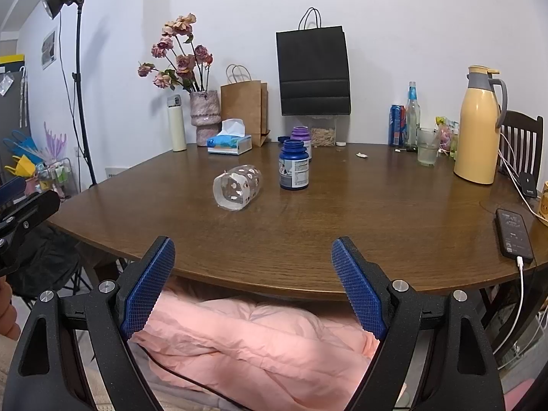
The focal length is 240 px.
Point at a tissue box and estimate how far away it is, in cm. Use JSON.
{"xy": [219, 144], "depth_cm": 80.2}
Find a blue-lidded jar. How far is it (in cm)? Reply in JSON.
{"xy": [294, 158], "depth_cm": 45.7}
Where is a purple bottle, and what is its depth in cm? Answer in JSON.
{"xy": [300, 132], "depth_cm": 64.2}
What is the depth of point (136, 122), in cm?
117.6
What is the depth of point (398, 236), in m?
0.29
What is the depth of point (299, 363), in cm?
17.2
